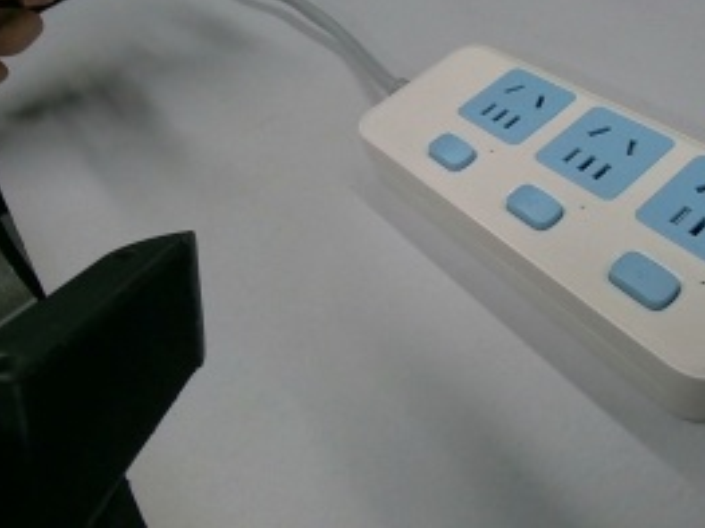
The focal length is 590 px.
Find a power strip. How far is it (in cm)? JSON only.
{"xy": [631, 226], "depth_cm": 17.3}
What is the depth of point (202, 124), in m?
0.326
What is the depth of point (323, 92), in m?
0.317
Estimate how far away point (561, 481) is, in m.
0.160
